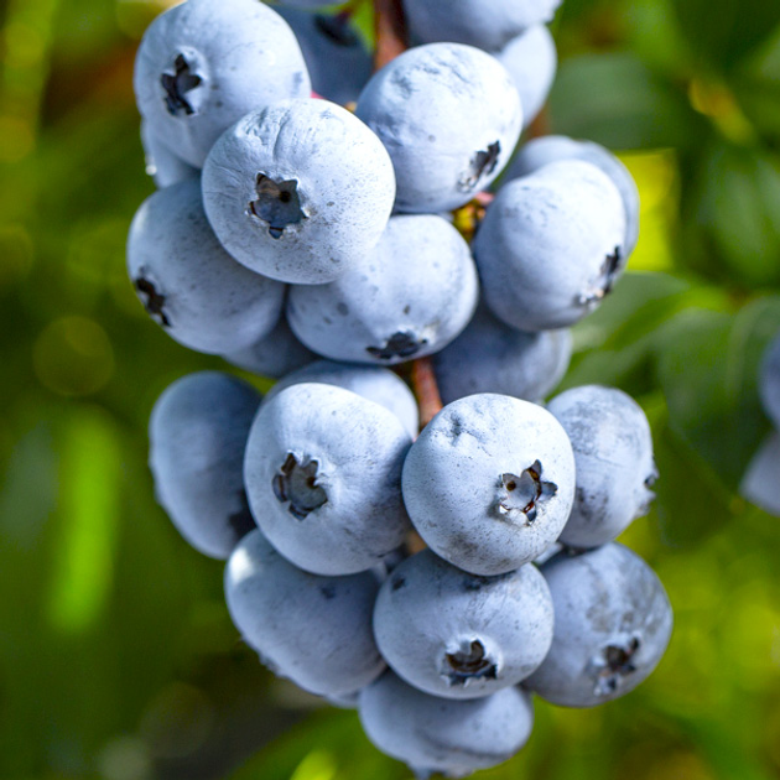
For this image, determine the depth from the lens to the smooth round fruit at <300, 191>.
9.8 centimeters
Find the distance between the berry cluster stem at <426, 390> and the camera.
11.5 centimeters
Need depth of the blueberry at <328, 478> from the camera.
10.2 centimeters
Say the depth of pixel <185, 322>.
11.1 centimeters
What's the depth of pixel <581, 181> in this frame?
11.3 centimeters
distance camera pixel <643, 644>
11.3 centimeters
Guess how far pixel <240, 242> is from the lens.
10.2 centimeters
